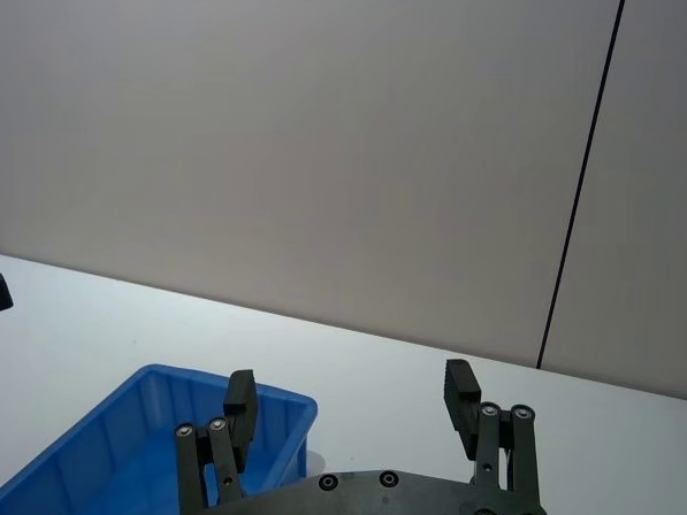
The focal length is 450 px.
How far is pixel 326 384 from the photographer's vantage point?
522mm

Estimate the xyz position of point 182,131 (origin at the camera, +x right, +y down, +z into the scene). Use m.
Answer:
(-0.226, -0.177, 0.633)

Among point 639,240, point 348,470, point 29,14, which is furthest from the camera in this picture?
point 29,14

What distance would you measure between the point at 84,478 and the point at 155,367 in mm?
107

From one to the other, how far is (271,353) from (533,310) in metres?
0.326

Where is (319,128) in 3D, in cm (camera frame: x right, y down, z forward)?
(-3.0, -16.0, 56.0)

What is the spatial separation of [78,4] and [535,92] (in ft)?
1.975

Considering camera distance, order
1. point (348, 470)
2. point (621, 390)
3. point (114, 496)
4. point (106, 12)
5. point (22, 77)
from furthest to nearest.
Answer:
point (22, 77) → point (106, 12) → point (621, 390) → point (348, 470) → point (114, 496)

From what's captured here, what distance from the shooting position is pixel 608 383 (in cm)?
53.8

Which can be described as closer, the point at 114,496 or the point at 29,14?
the point at 114,496

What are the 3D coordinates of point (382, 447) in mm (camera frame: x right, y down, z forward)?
(38, 185, 437)

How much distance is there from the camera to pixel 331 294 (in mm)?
636

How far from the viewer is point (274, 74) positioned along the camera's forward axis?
556 mm

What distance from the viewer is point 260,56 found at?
555 millimetres

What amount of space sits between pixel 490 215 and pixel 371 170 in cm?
15.1

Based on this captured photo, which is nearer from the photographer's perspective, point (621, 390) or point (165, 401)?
point (165, 401)

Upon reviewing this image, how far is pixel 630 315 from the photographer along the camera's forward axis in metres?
0.502

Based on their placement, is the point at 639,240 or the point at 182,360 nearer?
the point at 639,240

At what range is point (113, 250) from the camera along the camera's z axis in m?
0.757

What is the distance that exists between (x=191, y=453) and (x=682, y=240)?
512 millimetres

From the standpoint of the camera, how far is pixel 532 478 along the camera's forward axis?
11.9 centimetres

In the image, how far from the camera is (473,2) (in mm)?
456

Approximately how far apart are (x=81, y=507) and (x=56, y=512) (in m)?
0.024
